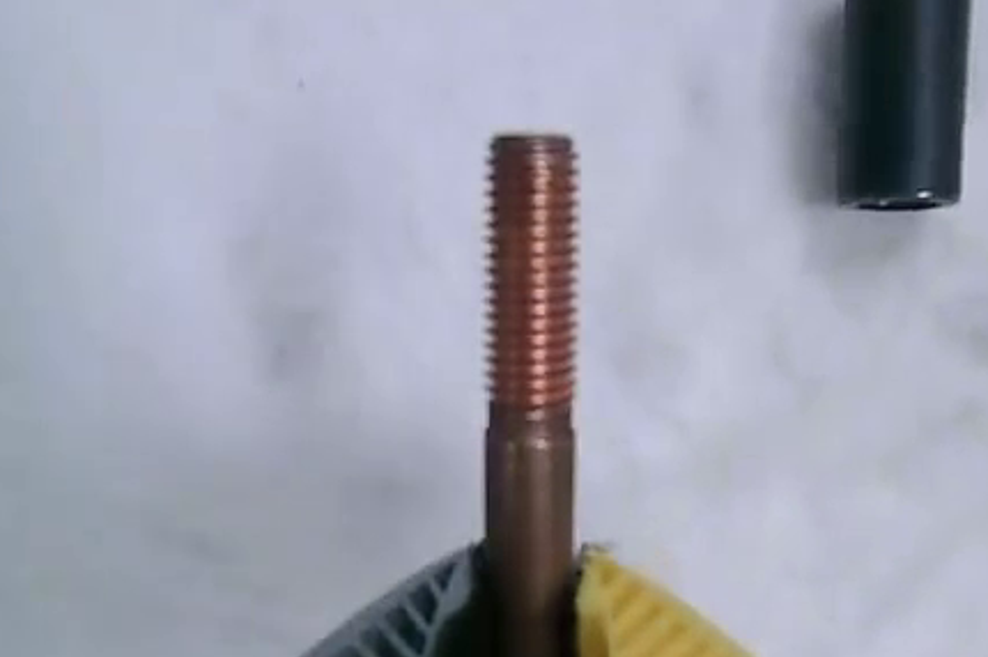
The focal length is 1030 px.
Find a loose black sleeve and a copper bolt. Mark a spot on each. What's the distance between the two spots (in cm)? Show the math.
Loose black sleeve: pixel (904, 74), depth ≈ 14.6 cm
Copper bolt: pixel (529, 281), depth ≈ 10.9 cm
Gap in the image plane ≈ 6.1 cm
Depth gap = 14.6 - 10.9 = 3.7 cm
Distance = √(gap in the image plane² + depth gap²) = √(6.1² + 3.7²) = 7.1 cm
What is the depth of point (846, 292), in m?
0.164
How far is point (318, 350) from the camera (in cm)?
17.5
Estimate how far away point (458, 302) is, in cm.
17.1
